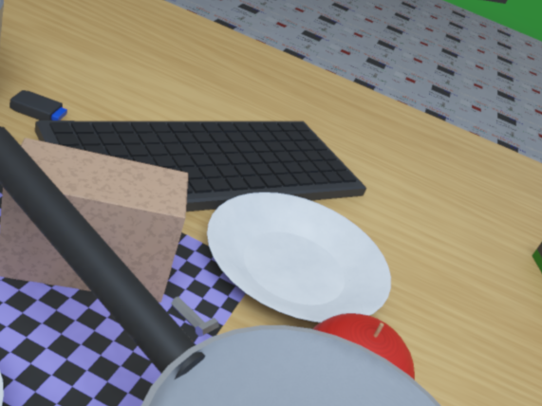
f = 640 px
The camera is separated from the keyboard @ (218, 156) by 61.4 cm.
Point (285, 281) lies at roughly 51.4 cm from the camera.
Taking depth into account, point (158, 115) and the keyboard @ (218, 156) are 10.5 cm apart.
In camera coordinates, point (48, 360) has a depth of 39.2 cm.
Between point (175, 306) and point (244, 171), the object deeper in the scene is point (244, 171).
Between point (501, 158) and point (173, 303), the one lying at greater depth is point (501, 158).
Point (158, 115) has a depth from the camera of 67.7 cm.
